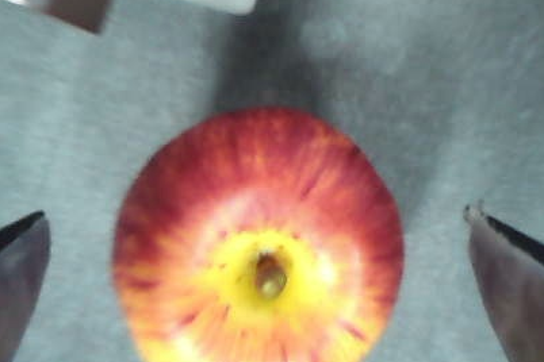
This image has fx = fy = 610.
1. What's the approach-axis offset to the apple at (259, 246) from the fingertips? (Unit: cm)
1.3 cm
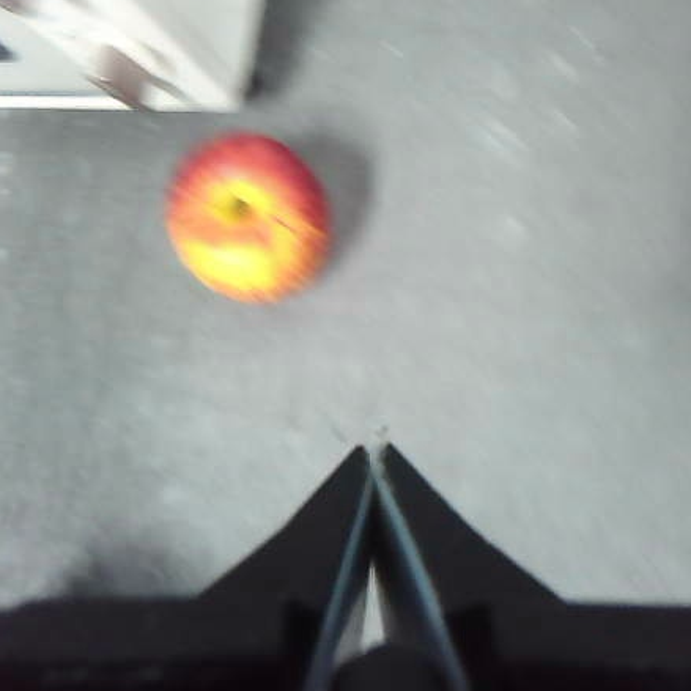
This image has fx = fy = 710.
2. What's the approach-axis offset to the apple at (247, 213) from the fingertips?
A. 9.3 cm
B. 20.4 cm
B
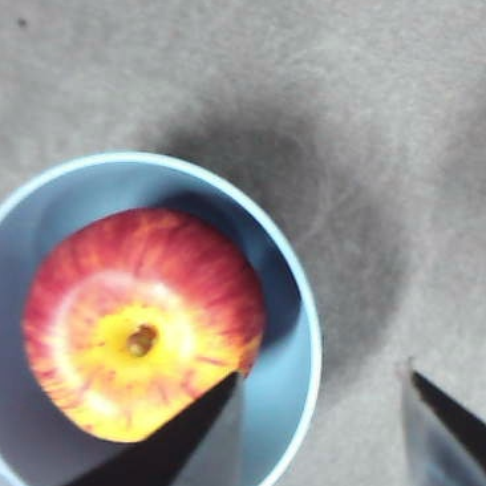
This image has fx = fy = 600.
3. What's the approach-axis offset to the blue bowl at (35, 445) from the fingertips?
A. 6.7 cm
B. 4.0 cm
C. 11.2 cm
A
